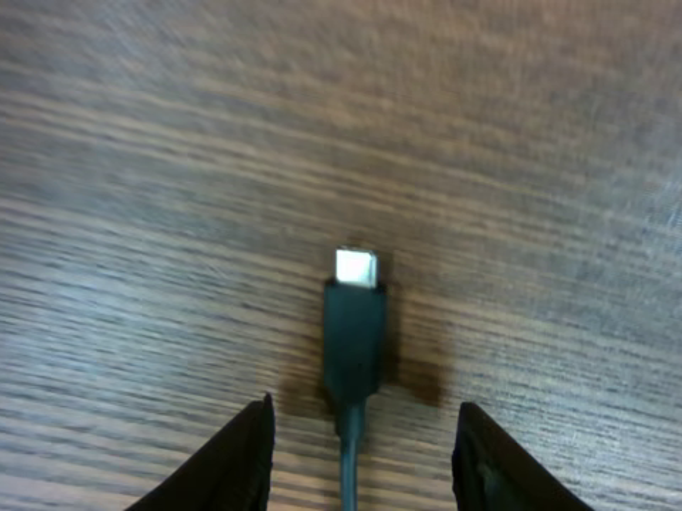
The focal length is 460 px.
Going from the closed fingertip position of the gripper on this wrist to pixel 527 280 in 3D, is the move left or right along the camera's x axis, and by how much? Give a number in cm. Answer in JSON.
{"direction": "right", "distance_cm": 3.3}

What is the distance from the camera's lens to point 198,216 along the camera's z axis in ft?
0.293

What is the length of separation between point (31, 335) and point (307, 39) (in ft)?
0.271

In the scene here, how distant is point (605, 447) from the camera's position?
10.2 centimetres

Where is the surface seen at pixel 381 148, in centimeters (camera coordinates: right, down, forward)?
(0.7, -1.9, 8.3)

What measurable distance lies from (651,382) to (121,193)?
11.6cm

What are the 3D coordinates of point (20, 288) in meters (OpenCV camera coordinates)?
(-0.065, 0.007, 0.096)

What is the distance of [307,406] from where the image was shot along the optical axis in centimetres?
10.2

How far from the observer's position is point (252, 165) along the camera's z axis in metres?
0.086

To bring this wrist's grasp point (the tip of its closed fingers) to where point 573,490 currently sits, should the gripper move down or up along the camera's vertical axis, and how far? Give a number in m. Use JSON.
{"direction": "down", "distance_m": 0.022}

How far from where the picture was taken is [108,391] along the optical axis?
4.05 inches

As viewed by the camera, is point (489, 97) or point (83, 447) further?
point (83, 447)

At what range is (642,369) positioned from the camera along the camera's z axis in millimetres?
95

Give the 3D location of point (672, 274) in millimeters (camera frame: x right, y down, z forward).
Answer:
(67, 4, 88)

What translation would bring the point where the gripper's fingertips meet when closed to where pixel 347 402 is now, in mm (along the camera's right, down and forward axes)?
(-3, -4, 0)

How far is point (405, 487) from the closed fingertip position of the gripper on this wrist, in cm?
2.7

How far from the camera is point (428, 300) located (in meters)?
0.092

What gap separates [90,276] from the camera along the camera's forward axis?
0.094 m

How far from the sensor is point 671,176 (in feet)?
0.270

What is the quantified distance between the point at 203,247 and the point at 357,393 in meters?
0.042

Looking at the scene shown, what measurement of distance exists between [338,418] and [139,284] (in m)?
0.049

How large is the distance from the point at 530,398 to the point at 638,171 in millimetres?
52

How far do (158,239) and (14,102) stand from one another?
0.034m

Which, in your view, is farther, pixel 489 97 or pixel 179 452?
pixel 179 452
